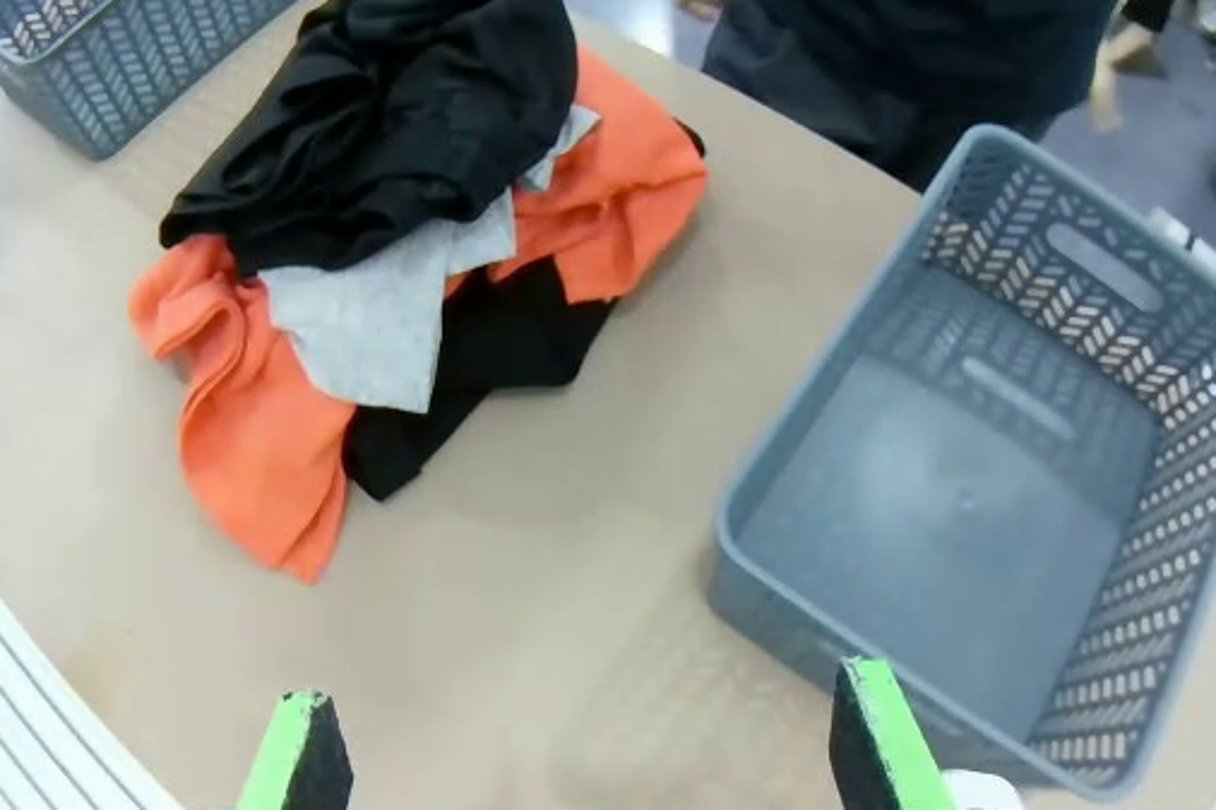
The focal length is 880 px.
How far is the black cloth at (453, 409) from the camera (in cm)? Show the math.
True size ≈ 15.9 cm
Endpoints: (382, 498), (558, 279)
Apparent size = sqrt((558 - 382)^2 + (498 - 279)^2) = 281 px
Distance from the camera = focal length * true size / apparent size = 880 * 15.9 / 281 = 49.8 cm
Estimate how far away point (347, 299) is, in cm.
41.1
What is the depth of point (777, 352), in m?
0.523
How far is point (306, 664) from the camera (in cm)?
44.4
